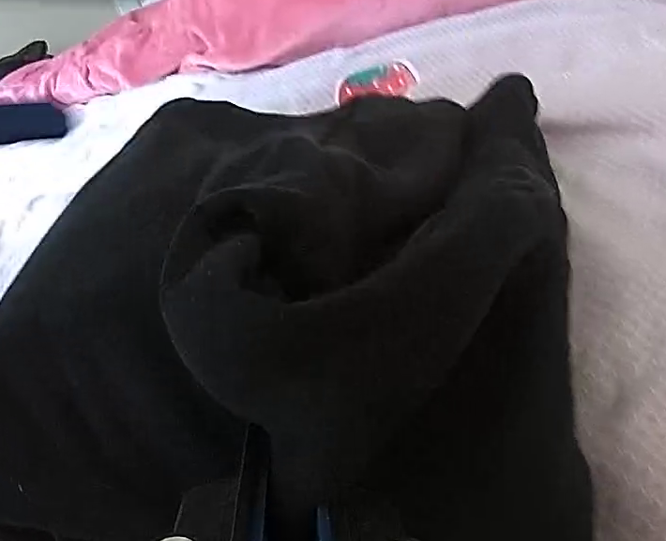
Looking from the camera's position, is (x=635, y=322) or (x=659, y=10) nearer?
(x=635, y=322)

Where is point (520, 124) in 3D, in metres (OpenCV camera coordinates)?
(0.069, -0.054, 0.200)

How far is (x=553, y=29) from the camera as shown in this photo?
376mm

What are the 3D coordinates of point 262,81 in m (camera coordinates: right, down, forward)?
(-0.064, -0.176, 0.511)

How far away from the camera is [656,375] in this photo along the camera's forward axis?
0.137m

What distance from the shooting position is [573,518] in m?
0.104

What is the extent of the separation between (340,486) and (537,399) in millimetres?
52

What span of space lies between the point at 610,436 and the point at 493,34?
0.355 meters

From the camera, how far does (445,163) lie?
6.99 inches

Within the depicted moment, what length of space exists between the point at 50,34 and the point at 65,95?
2.316m

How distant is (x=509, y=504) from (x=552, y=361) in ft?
0.123

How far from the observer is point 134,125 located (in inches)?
21.85

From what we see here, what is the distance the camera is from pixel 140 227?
0.651ft

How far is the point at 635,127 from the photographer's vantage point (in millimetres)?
245

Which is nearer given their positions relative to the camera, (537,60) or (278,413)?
(278,413)

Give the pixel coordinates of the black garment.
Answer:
[295, 283]

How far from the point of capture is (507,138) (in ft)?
0.630
